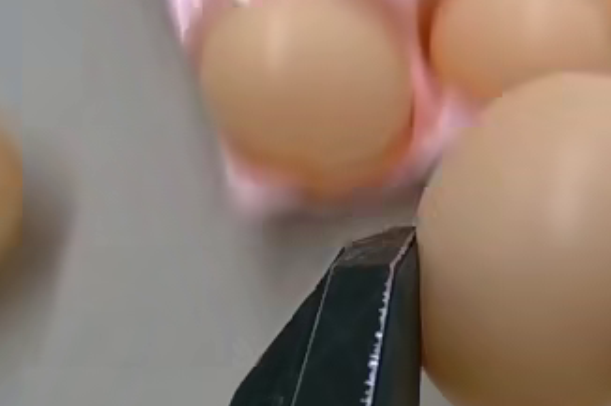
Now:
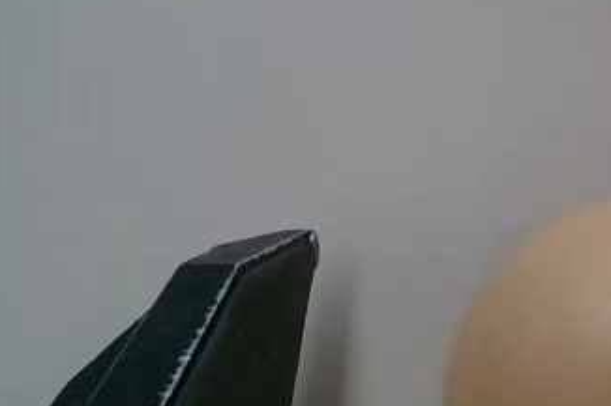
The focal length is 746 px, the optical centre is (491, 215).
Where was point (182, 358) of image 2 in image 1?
on the gripper
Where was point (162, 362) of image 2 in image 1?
on the gripper
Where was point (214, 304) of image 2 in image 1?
on the gripper
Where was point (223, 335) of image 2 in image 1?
on the gripper
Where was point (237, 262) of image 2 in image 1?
on the gripper
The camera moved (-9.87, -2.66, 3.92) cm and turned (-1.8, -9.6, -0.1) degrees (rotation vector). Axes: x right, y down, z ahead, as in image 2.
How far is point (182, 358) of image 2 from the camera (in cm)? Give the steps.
In image 1: it moves with the camera, so can't triangulate
Depth by eye ≈ 6.2 cm
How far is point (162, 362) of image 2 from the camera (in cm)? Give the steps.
In image 1: it moves with the camera, so can't triangulate
Depth by eye ≈ 6.2 cm
